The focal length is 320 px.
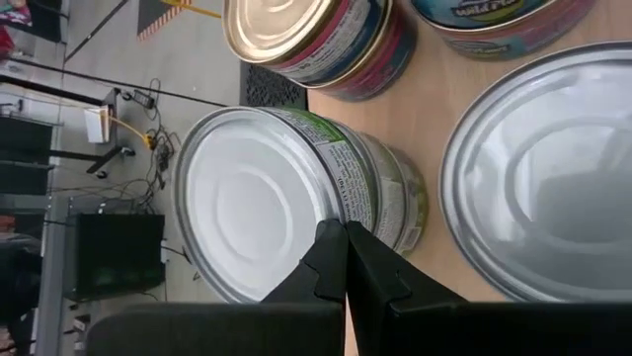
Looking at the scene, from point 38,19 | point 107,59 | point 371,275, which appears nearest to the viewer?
point 371,275

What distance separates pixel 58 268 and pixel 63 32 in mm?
3486

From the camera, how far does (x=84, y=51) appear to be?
134.07 inches

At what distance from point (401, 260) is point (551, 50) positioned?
0.141 m

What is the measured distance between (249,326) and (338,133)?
92 millimetres

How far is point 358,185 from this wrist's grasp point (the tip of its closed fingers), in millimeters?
19

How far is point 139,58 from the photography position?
254.7 cm

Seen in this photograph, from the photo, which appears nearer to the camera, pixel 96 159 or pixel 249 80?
pixel 249 80

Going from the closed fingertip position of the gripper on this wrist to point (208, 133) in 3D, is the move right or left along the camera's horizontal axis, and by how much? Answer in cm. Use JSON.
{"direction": "left", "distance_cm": 5.4}

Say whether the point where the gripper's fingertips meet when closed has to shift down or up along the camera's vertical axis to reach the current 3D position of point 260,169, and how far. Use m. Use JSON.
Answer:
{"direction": "up", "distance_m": 0.023}

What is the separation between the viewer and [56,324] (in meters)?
1.862

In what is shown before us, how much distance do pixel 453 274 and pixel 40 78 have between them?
435.9 centimetres

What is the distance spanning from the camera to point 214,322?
1.36 inches

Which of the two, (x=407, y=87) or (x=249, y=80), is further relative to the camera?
(x=249, y=80)

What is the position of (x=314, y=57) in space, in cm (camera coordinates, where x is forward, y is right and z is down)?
(15.9, -0.2, -6.1)

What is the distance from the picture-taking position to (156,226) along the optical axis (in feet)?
6.657

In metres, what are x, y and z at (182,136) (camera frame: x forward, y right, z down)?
(2.031, -0.868, -0.281)

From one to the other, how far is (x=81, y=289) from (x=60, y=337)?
1.899ft

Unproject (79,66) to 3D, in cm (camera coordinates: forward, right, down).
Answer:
(344.8, -260.6, -124.7)

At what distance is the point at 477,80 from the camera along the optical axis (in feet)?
0.548

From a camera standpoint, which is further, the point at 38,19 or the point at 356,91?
the point at 38,19

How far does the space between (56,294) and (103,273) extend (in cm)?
31.3

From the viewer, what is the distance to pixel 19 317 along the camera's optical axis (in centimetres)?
198.9

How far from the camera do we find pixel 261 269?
0.131 m

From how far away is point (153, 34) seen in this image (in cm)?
244.4

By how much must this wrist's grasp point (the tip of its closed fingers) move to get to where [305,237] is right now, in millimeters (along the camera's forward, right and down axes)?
(6, -15, 1)

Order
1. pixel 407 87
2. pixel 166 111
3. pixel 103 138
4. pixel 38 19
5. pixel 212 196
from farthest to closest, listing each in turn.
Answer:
pixel 38 19, pixel 103 138, pixel 166 111, pixel 407 87, pixel 212 196
